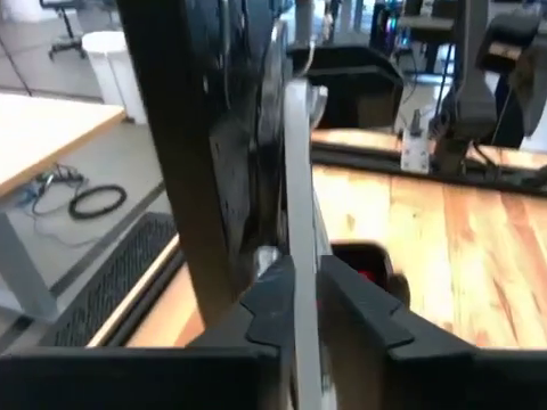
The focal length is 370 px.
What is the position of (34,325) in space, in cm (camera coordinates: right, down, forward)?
(-90.8, 45.7, 139.8)

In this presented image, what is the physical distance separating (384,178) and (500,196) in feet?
0.68

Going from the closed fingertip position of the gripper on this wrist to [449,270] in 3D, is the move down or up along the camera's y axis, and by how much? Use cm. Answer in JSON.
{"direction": "down", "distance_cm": 7.2}

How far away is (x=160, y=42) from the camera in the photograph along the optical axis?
10.4 cm

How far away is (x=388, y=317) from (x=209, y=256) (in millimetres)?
92

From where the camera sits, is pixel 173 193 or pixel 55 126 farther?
pixel 55 126

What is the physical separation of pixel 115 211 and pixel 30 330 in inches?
29.54

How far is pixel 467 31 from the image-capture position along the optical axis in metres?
0.57

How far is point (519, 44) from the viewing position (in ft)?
1.12

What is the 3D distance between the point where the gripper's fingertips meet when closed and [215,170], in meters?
0.05

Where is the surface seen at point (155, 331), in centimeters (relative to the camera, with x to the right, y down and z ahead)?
(-14.0, 15.1, 43.7)

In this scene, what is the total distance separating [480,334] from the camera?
42.7 cm

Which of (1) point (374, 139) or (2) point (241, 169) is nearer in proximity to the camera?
(2) point (241, 169)

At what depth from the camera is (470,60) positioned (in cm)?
58.2

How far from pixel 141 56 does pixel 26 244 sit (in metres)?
2.04

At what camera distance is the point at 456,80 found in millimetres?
600

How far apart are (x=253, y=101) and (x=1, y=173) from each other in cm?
85.7

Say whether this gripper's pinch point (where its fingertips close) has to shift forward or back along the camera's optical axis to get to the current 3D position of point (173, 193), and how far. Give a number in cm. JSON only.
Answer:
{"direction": "forward", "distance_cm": 2.2}

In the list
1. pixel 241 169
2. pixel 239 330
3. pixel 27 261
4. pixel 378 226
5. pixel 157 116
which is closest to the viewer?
pixel 239 330

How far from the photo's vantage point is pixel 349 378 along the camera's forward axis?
0.08 meters

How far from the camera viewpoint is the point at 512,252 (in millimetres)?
540

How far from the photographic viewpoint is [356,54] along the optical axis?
35.1cm

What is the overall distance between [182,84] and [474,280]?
1.667ft

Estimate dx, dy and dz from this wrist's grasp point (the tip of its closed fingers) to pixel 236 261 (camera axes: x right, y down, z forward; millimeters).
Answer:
(-27, 3, 44)

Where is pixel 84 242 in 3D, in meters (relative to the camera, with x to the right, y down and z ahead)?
(-0.907, 0.178, 1.777)

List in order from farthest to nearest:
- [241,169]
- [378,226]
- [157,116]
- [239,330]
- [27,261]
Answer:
1. [27,261]
2. [378,226]
3. [241,169]
4. [157,116]
5. [239,330]

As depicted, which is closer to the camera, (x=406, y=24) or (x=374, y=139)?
(x=374, y=139)
